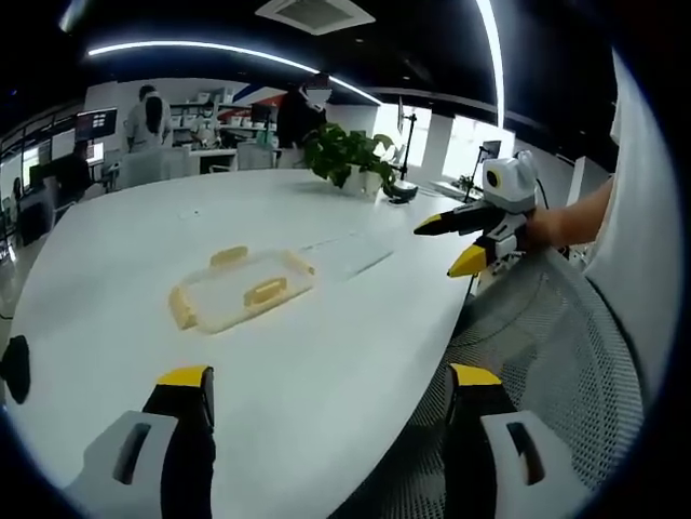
The camera sees point <278, 409> at a depth of 6.2 inches.
The depth at point <402, 410> is 6.8 inches.
The range from the camera to point <419, 263> is 17.7 inches.
In camera coordinates, point <150, 304> has a depth of 8.4 inches.
The Euclidean distance from point <336, 416> to point <278, 409> measures 1.9 inches.
The image puts point <336, 416> at a depth of 6.4 inches.
From the viewpoint of this photo, point <325, 310> is 11.1 inches away.
